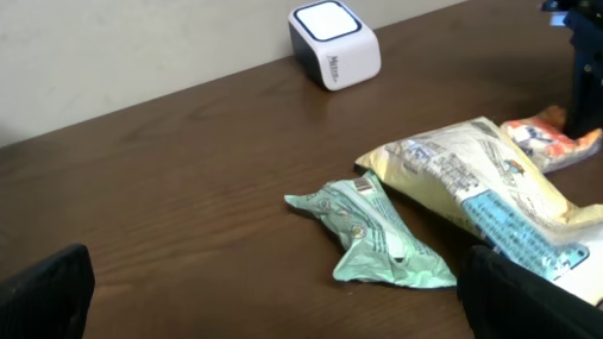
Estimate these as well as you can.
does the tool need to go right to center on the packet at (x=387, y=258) Yes.
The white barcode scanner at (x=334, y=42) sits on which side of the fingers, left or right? Right.
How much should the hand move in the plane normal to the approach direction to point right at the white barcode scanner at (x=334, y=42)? 7.7 centimeters to the right, 4.2 centimeters down.
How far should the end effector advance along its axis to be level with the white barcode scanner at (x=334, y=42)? 41.1 centimeters.
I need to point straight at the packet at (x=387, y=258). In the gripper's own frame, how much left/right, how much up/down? 7.7 centimeters to the right, 11.7 centimeters down.
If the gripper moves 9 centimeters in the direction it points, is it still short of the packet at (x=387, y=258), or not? Yes.
